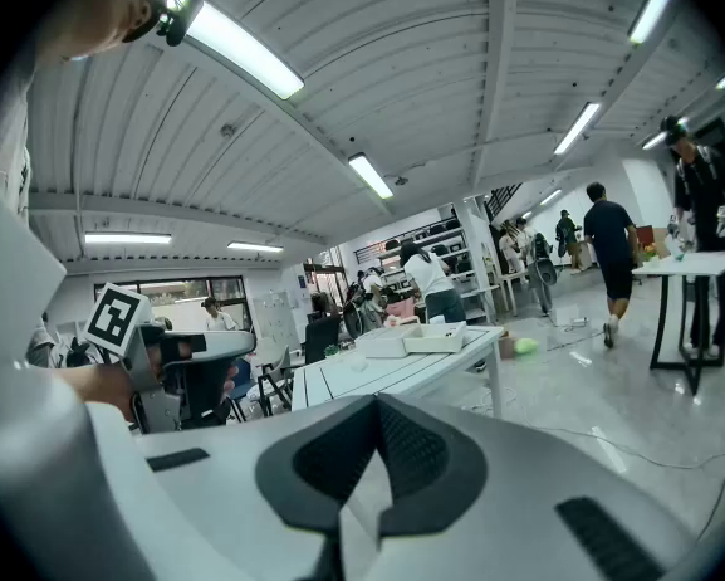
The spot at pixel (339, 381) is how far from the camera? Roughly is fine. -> 62 centimetres
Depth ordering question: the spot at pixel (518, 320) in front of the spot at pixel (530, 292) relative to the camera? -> yes
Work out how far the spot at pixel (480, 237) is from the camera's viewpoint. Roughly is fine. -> 458 centimetres
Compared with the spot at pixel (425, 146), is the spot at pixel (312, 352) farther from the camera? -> no
